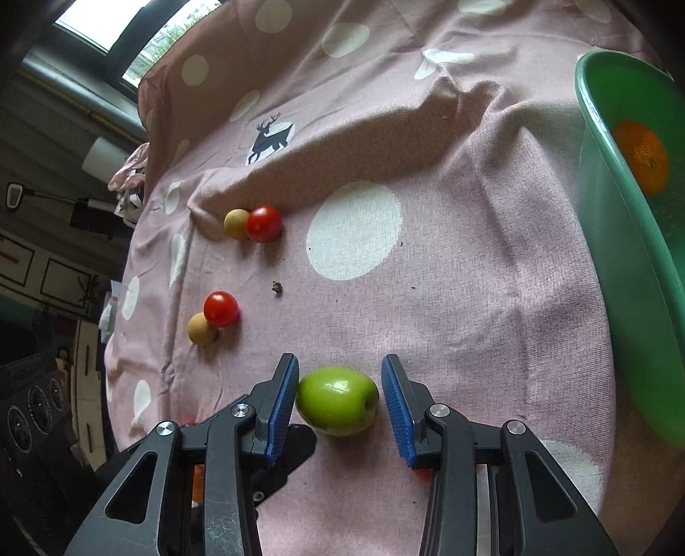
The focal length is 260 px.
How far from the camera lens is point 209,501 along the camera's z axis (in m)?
0.040

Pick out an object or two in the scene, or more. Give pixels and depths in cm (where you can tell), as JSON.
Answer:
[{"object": "green bowl", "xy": [608, 214]}, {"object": "orange", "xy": [642, 156]}, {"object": "green apple", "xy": [338, 400], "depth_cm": 10.2}, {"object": "pink spotted cloth", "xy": [471, 278], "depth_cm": 11.4}]

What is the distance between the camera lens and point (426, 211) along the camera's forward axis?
0.463 ft

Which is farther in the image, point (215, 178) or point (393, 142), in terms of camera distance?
point (215, 178)

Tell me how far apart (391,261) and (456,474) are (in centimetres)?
11.3

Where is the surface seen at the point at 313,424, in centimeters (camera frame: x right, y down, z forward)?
(-1.3, 5.8, 10.7)

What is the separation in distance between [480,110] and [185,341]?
27.3 centimetres

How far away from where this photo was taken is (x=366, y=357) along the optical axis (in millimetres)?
133

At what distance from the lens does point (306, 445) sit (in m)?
0.101

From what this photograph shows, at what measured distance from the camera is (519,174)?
0.094m

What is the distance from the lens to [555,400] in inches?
2.67

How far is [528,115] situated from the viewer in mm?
88

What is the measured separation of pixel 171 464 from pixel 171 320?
17.5 centimetres

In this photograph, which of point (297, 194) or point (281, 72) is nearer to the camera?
point (297, 194)

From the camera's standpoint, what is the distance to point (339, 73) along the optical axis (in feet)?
0.748

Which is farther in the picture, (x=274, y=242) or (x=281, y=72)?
(x=281, y=72)

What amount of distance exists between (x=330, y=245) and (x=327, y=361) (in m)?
0.073

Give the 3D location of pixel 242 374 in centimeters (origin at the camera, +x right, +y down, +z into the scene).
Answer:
(-7.0, 5.7, 17.2)
